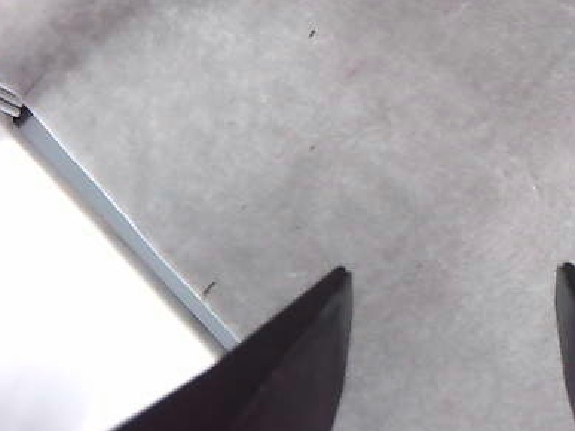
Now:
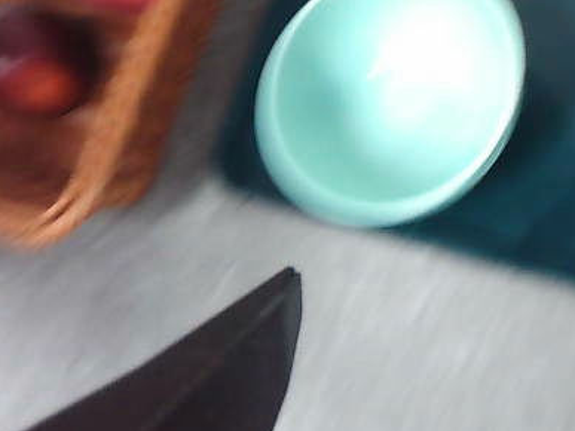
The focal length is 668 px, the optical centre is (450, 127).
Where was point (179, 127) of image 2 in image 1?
out of view
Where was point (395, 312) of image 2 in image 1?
out of view
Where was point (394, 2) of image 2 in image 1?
out of view
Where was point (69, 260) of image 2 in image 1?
out of view
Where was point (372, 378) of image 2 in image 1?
out of view
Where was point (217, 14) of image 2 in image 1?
out of view
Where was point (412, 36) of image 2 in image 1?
out of view
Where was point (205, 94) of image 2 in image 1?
out of view
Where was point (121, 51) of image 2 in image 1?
out of view
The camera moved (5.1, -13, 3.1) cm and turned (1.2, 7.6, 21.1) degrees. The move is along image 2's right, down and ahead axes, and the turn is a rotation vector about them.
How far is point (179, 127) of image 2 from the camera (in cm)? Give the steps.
Match in image 1: out of view, so can't triangulate
Estimated depth ≈ 39.3 cm
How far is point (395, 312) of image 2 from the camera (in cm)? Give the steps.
Match in image 1: out of view, so can't triangulate
Estimated depth ≈ 31.8 cm
